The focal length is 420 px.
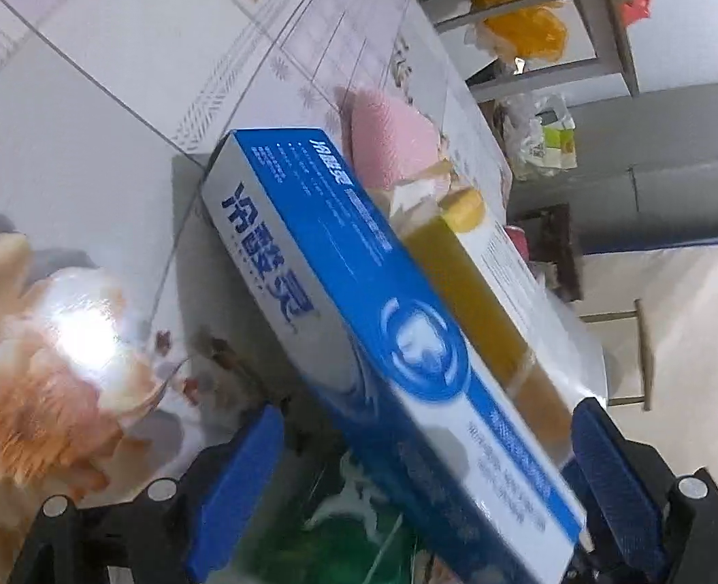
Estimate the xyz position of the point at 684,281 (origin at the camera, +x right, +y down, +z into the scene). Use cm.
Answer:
(152.2, -5.6, 153.9)

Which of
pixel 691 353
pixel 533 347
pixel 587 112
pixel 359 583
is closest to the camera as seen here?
pixel 359 583

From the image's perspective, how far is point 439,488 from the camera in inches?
4.70

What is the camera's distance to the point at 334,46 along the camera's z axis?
0.254 metres

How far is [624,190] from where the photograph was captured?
161.2 centimetres

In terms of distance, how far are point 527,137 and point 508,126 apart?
8.5cm

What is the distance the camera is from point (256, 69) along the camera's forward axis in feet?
0.635

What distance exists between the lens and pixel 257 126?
0.192 m

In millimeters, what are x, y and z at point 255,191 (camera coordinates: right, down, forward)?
(-36, -34, 138)

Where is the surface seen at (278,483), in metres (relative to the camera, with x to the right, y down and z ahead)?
(-0.039, 0.085, 0.173)

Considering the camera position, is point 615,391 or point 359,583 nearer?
point 359,583

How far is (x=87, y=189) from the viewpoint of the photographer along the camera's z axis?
0.121 metres

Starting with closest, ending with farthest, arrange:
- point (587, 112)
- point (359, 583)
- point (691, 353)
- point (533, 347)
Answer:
point (359, 583) → point (533, 347) → point (691, 353) → point (587, 112)

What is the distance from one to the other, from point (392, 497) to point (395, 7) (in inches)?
16.17

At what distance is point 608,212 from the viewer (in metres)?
1.754

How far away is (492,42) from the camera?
138.1 centimetres

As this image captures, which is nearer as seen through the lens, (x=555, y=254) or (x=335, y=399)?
(x=335, y=399)

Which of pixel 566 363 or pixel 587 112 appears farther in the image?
pixel 587 112

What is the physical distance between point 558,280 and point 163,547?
5.312 feet

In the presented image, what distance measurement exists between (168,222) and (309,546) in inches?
5.02

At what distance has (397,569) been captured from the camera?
4.80 inches

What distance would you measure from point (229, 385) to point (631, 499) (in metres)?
0.146

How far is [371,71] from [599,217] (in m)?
1.913
